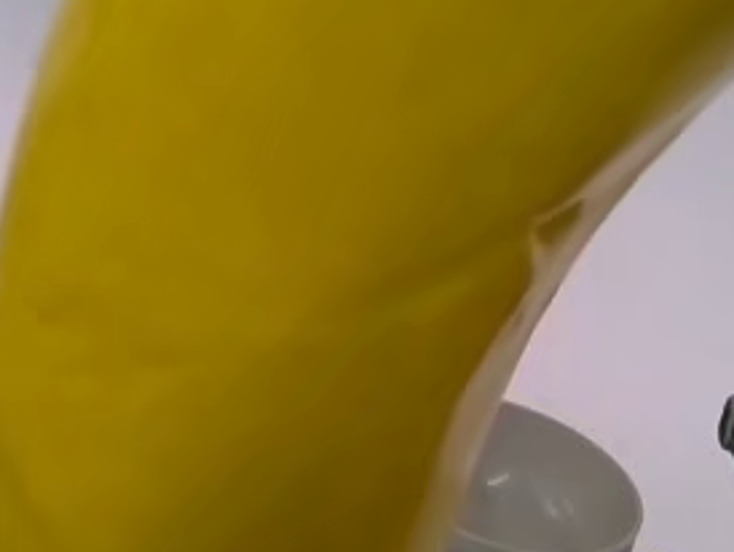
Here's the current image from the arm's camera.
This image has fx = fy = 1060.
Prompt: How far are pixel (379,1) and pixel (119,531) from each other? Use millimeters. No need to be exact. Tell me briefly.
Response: About 34 mm apart.

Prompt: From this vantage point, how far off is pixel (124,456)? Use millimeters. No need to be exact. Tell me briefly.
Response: 59 mm, roughly.

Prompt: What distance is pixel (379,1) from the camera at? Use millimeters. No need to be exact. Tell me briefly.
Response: About 63 mm.

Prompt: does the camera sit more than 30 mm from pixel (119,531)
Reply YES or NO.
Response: YES

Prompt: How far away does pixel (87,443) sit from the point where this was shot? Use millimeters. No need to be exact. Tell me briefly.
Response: About 60 mm.

